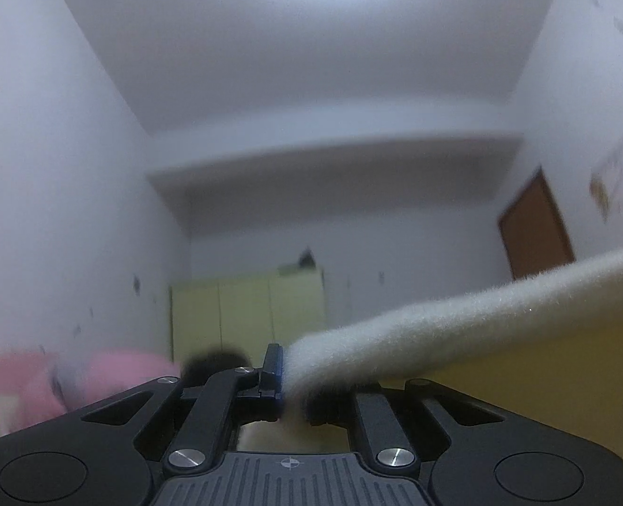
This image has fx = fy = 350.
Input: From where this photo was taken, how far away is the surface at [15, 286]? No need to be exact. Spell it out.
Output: Ninety-three centimetres.
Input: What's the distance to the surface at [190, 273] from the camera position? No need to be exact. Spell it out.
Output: Two hundred seventy-seven centimetres.
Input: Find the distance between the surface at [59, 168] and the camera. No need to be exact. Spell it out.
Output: One hundred twenty-six centimetres.
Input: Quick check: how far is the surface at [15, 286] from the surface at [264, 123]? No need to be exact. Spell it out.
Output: One hundred eighty centimetres.
